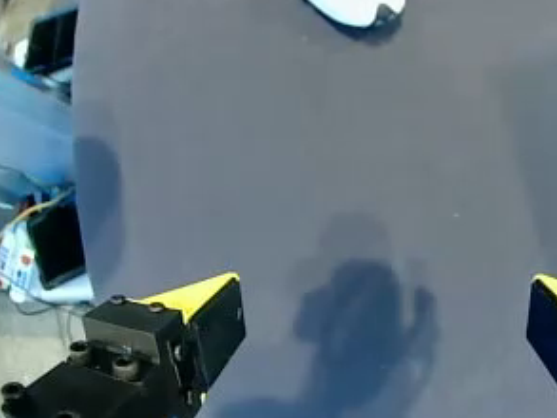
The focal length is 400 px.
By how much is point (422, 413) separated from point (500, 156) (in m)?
0.29

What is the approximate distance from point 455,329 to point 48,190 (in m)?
0.95

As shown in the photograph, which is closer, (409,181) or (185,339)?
(185,339)

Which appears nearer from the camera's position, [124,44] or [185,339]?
[185,339]

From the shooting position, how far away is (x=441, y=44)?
0.38m

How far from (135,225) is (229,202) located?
0.12 meters

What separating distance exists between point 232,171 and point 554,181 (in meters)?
0.34

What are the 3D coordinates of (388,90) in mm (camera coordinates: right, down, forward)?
(112, -122, 386)

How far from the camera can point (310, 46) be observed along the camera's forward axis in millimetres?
405

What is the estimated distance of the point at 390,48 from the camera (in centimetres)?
38.8

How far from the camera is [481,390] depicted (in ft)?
1.16

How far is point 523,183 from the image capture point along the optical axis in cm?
35.4

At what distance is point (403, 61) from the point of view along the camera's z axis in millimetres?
384

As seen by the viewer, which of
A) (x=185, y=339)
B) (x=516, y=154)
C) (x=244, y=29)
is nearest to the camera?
(x=185, y=339)

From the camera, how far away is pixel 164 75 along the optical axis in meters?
0.44

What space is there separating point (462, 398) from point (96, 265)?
0.43m

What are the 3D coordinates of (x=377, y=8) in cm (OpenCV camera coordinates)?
(9.3, -20.1, 35.6)

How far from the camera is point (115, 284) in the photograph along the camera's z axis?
436 mm

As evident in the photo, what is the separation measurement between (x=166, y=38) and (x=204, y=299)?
0.42m

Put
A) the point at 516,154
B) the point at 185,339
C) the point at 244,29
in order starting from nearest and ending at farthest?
1. the point at 185,339
2. the point at 516,154
3. the point at 244,29

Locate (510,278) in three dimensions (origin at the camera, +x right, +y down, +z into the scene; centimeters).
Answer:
(22.7, 7.9, 35.3)

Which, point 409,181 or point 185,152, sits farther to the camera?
point 185,152

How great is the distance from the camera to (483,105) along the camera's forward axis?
1.198 ft
